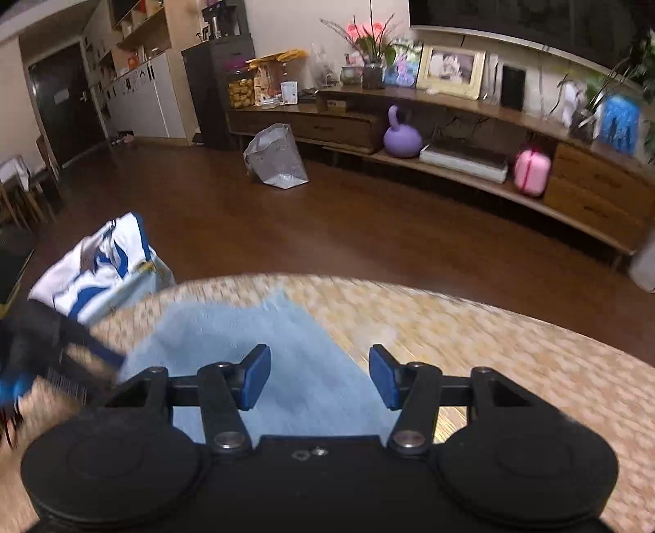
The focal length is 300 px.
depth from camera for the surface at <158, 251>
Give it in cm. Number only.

128.2

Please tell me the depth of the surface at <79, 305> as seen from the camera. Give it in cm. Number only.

56.8

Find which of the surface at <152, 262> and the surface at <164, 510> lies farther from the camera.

surface at <152, 262>

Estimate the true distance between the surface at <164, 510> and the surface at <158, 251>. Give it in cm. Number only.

146.9

